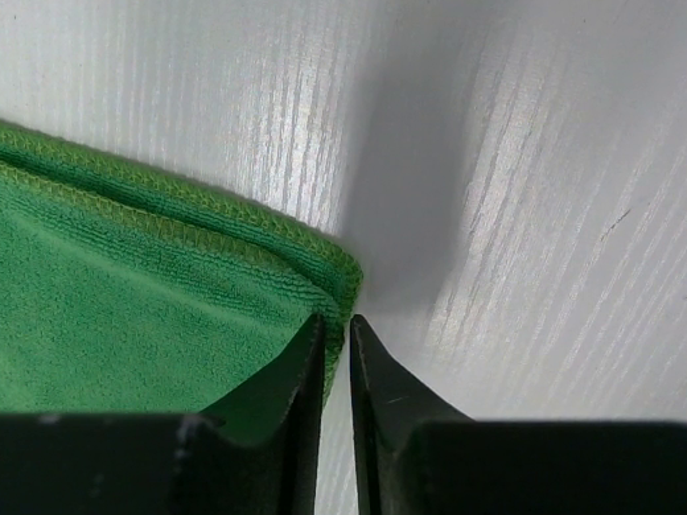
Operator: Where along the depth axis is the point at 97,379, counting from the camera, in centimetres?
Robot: Somewhere near 17.5 centimetres.
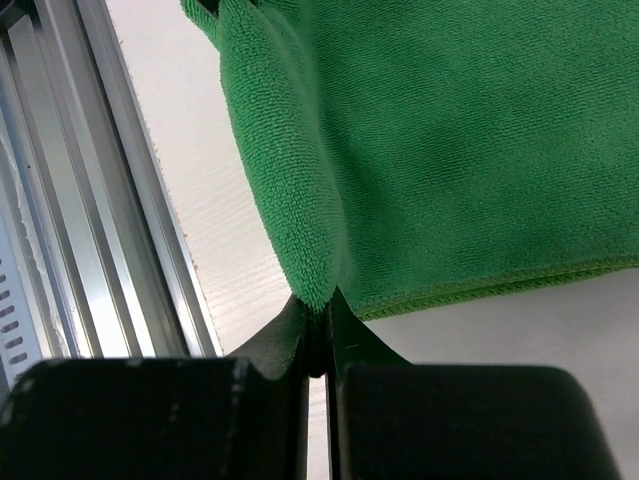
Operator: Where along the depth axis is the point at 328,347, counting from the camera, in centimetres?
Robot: Somewhere near 8.5 centimetres.
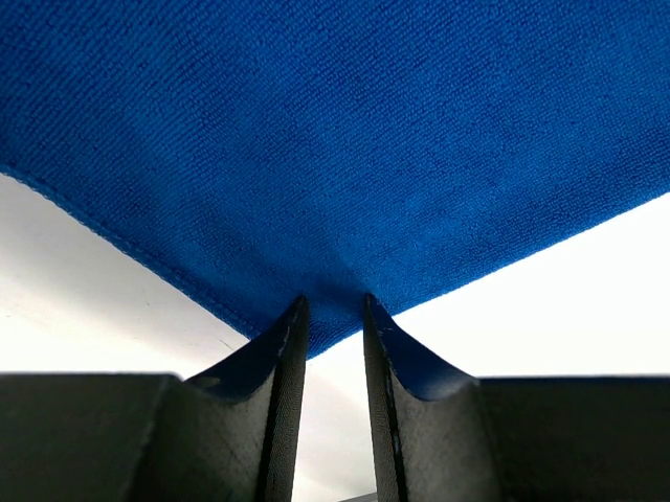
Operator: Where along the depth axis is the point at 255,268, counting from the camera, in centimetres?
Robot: Somewhere near 13.5 centimetres.
